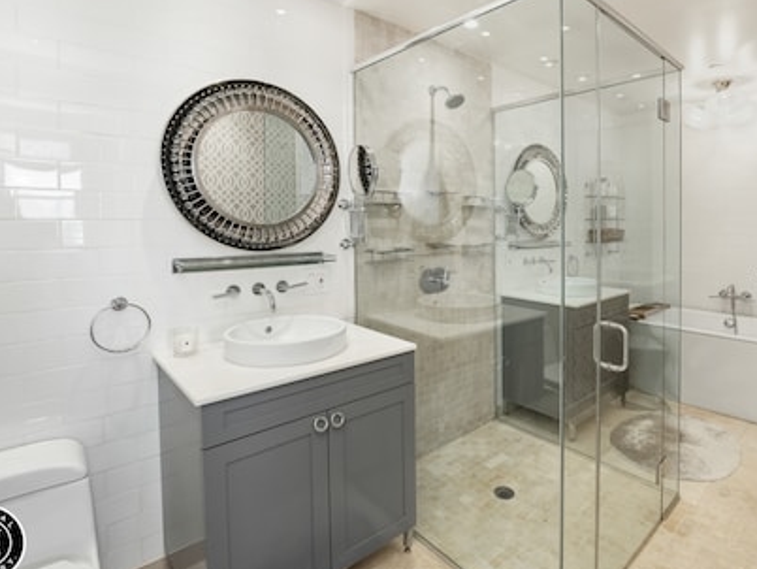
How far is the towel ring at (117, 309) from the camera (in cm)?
174.8
